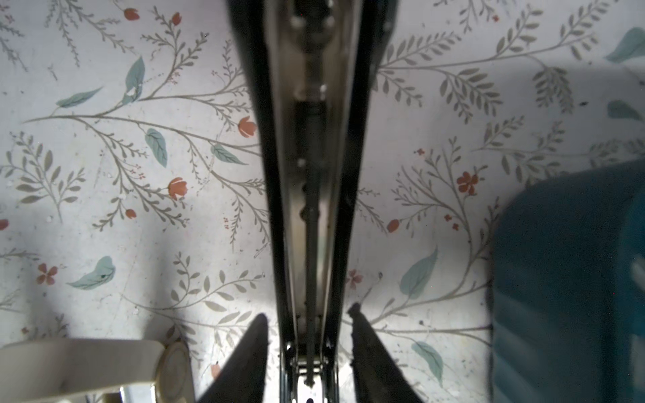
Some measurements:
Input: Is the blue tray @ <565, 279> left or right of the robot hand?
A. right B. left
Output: A. right
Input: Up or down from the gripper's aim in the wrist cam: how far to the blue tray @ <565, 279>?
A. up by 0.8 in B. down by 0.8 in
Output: A. up by 0.8 in
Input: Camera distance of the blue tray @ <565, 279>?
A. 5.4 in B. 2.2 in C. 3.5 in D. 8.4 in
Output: C. 3.5 in
